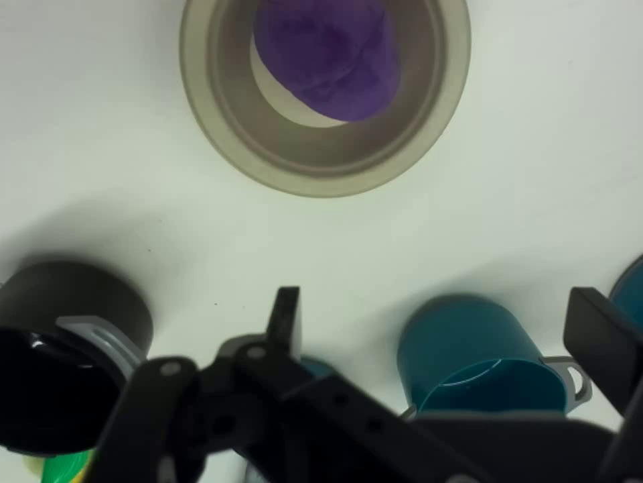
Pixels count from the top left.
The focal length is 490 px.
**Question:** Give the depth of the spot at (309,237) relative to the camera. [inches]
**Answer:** It's about 14.2 inches away.

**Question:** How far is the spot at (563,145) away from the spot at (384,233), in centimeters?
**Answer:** Straight line: 14.0 centimeters.

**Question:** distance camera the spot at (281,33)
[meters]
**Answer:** Depth: 0.275 meters.

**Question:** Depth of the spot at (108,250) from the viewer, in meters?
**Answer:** The depth is 0.355 meters.

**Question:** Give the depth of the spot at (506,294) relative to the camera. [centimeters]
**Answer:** Maybe 40.5 centimeters.

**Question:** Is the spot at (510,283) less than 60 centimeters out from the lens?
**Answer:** Yes

